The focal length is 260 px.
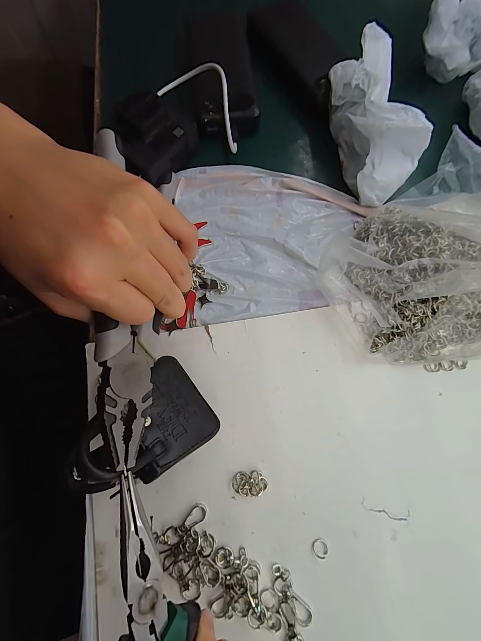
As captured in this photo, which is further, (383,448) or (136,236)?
(383,448)

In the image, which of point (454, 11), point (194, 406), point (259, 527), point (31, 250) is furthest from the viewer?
point (454, 11)

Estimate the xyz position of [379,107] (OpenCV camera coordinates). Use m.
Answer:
(0.125, -0.192, 0.241)

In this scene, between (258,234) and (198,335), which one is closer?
(198,335)

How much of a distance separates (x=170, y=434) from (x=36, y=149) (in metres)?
0.179

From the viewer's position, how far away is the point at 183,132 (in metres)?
0.272

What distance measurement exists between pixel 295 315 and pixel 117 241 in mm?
190

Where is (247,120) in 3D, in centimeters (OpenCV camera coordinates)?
(0.8, -22.3, 29.6)

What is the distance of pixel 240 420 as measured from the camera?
242mm

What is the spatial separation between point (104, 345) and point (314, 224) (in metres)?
0.244

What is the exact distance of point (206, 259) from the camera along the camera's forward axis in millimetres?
275

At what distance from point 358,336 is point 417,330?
51mm

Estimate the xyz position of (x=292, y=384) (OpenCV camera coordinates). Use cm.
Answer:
(4.9, 6.0, 25.0)

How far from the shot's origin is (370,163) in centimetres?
25.5

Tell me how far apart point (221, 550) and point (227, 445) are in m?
0.081

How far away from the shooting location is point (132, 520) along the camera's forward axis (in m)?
0.141

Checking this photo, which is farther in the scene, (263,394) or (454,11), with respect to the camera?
(454,11)

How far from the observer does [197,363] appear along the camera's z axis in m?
0.248

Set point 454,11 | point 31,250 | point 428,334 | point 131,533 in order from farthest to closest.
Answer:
point 454,11 → point 428,334 → point 131,533 → point 31,250

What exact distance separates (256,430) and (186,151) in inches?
11.65

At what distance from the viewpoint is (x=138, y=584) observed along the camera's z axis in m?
0.131

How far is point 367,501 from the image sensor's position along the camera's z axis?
0.762 feet

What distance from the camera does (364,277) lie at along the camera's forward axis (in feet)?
0.879
